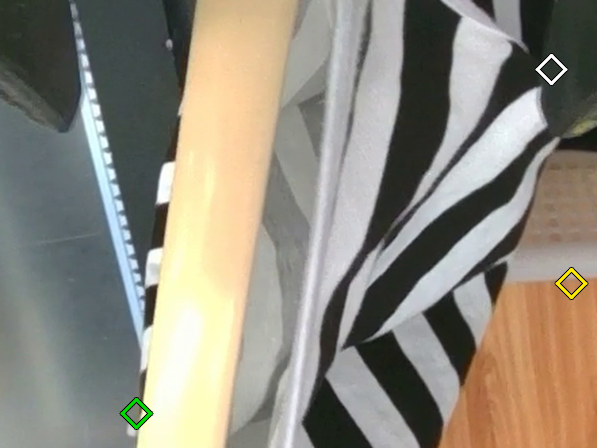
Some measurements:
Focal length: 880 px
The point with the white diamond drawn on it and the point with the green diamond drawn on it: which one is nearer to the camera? the point with the white diamond drawn on it
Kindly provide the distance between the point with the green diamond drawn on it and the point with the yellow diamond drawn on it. about 32.8 cm
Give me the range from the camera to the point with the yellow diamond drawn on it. about 58.6 cm
